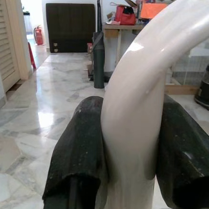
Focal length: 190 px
The picture puts the dustpan handle at column 136, row 137 at a depth of 6.2 cm.
The spot at column 127, row 146 lies at roughly 6.4 cm from the camera.
Looking through the camera, the spot at column 102, row 121 is about 6.7 cm away.
Relative to the camera, the spot at column 113, row 150 sits at a depth of 6.7 cm.
